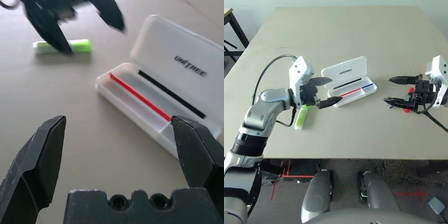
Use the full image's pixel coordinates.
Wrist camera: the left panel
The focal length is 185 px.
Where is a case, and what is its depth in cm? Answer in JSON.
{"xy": [177, 88], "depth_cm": 30.0}
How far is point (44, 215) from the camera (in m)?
0.192
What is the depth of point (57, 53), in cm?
36.7
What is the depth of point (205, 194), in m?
0.060
